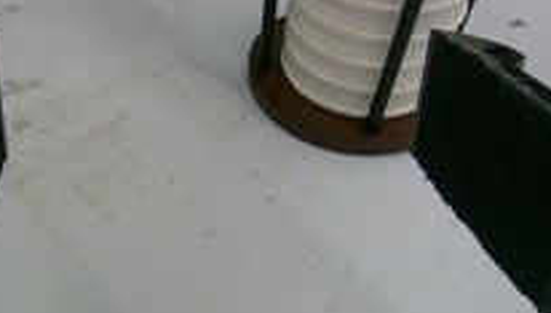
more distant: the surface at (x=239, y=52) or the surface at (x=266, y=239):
The surface at (x=239, y=52)
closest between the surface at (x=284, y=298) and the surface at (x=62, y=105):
The surface at (x=284, y=298)
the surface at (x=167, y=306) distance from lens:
223 millimetres
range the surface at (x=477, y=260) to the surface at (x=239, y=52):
158 millimetres
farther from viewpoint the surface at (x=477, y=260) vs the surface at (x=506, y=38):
The surface at (x=506, y=38)
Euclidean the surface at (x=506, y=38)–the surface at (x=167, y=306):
253 millimetres
